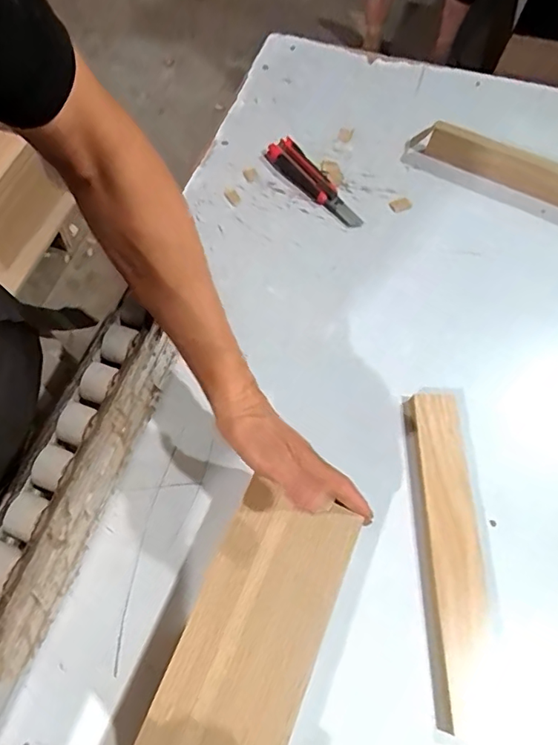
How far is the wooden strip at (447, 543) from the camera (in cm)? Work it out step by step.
Edges: (430, 390), (466, 729)
Physical span parallel to the image plane ≈ 31.9 cm
Span in the image = √((466 − 430)² + (729 − 390)²) = 341 px
Focal length ≈ 520 px
Distance from the camera = focal length × physical span ÷ span in the image = 520 × 31.9 ÷ 341 = 48.6 cm
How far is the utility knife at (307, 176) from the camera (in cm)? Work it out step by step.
Edges: (272, 143), (357, 227)
Physical span parallel to the image plane ≈ 16.0 cm
Span in the image = √((357 − 272)² + (227 − 143)²) = 120 px
Distance from the camera = focal length × physical span ÷ span in the image = 520 × 16.0 ÷ 120 = 69.3 cm
